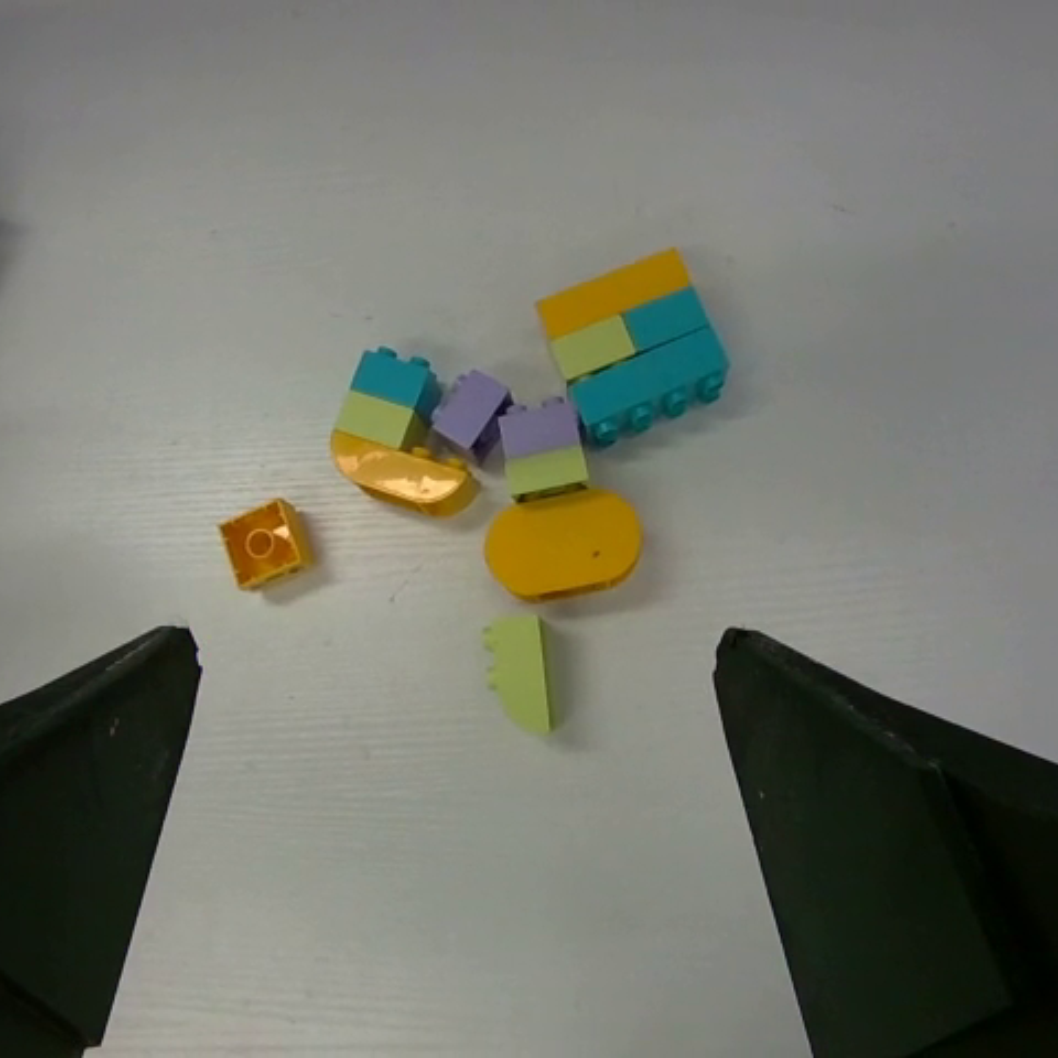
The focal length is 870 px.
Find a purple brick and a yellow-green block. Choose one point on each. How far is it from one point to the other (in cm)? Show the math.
Purple brick: at (549, 428), depth ≈ 35.4 cm
Yellow-green block: at (602, 342), depth ≈ 36.0 cm
Gap in the image plane ≈ 4.3 cm
Depth gap = 36.0 − 35.4 = 0.6 cm
Straight-line distance = √(gap in the image plane² + depth gap²) = √(4.3² + 0.6²) = 4.3 cm
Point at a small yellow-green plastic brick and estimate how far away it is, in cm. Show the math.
Pixel: (514, 638)
Opposite edges: (511, 618), (524, 727)
Size in the image = √((524 − 511)² + (727 − 618)²) = 110 px
True size ≈ 4.3 cm
Depth = focal length × true size ÷ size in the image = 870 × 4.3 ÷ 110 = 34.0 cm
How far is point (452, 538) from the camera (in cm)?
38.9
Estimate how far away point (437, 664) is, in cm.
37.9
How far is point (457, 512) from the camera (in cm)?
38.8
